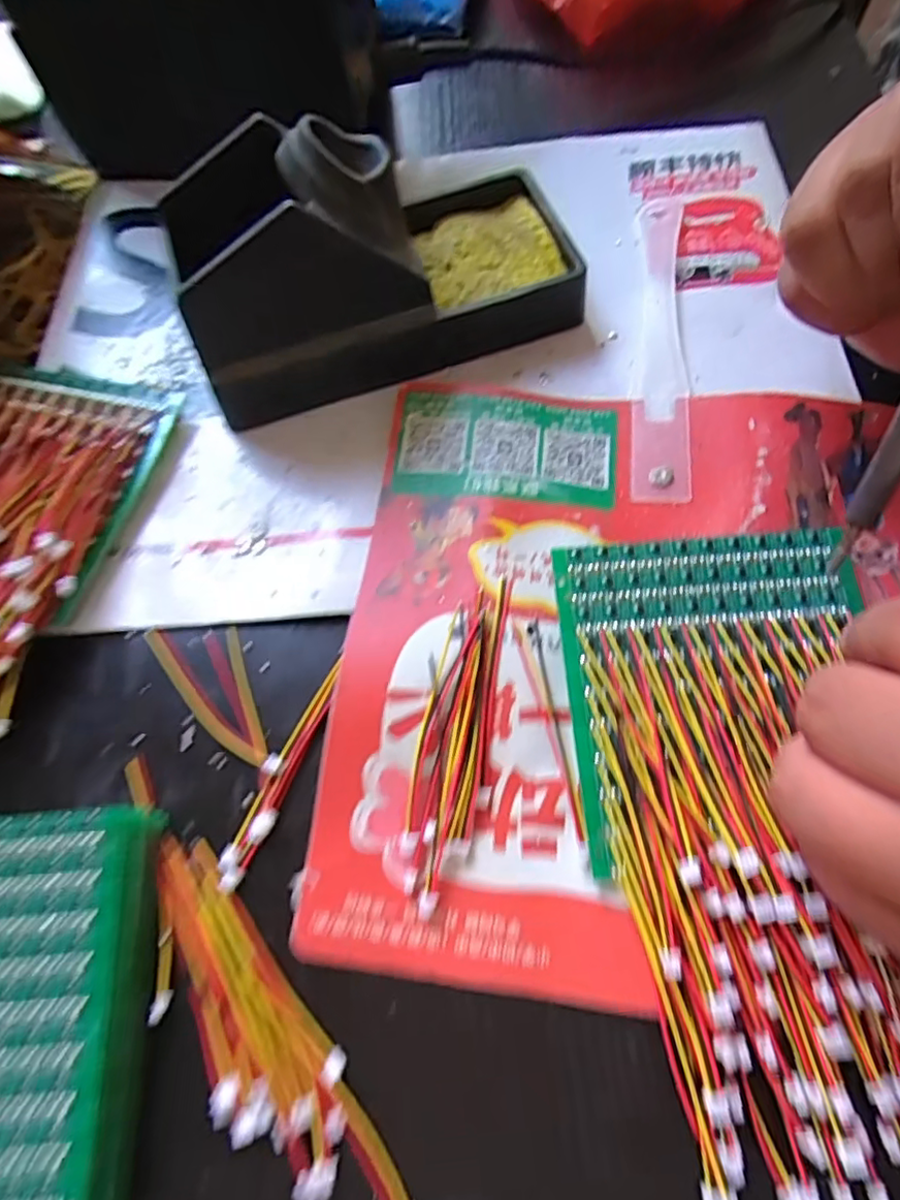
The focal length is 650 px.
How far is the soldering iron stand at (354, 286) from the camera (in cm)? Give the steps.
Opposite edges: (179, 312), (547, 200)
True span ≈ 14.5 cm
Span in the image = √((547 − 179)² + (312 − 200)²) = 385 px
Depth = focal length × true span / span in the image = 650 × 14.5 / 385 = 24.5 cm
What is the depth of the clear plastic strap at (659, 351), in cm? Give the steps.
Opposite edges: (661, 199), (659, 503)
True span ≈ 12.1 cm
Span in the image = √((661 − 659)² + (503 − 199)²) = 304 px
Depth = focal length × true span / span in the image = 650 × 12.1 / 304 = 25.9 cm
